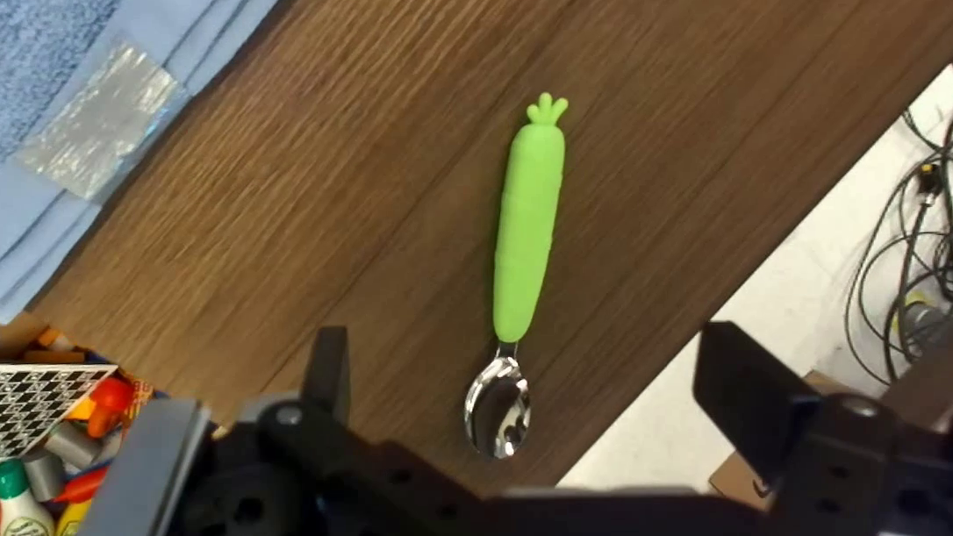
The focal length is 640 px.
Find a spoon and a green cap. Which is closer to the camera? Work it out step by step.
Spoon: pixel (497, 398), depth ≈ 28.0 cm
Green cap: pixel (10, 477), depth ≈ 81.9 cm
Compare the depths: 28.0 < 81.9
Closer: spoon
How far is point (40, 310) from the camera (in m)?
0.232
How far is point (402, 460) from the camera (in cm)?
9.6
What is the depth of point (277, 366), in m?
0.259
